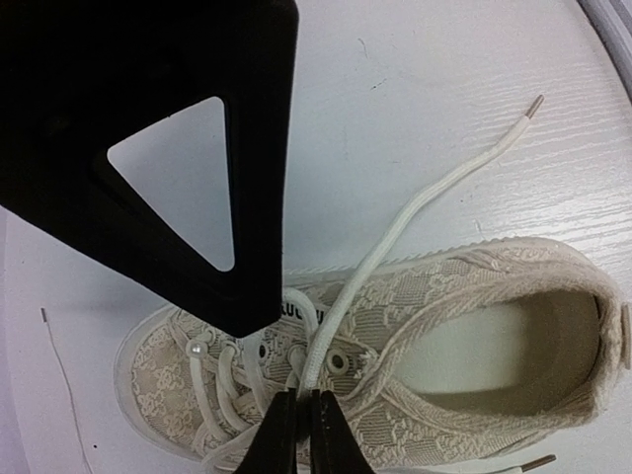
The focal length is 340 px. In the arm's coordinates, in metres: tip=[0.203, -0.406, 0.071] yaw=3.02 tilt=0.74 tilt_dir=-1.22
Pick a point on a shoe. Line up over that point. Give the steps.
Shoe: pixel (459, 355)
Spot straight below the gripper: (311, 399)
Offset right in the image ≈ 0.045 m
Offset up in the image ≈ 0.011 m
Image right, in the arm's axes = (cos(yaw), sin(yaw)) = (cos(3.02), sin(3.02)) = (-0.993, 0.121)
Image up, in the arm's axes = (-sin(yaw), cos(yaw)) = (-0.121, -0.993)
Move = offset right · image right + offset up · image up = 0.045 · (-0.993, 0.121) + 0.011 · (-0.121, -0.993) = (-0.046, -0.005) m
Target = tip + move = (0.203, -0.406) + (-0.046, -0.005) = (0.157, -0.411) m
Distance to move = √((-0.046)² + (-0.005)²) = 0.046 m
Lined up before the move (within 0.02 m)? 0.046 ≥ 0.02, so no
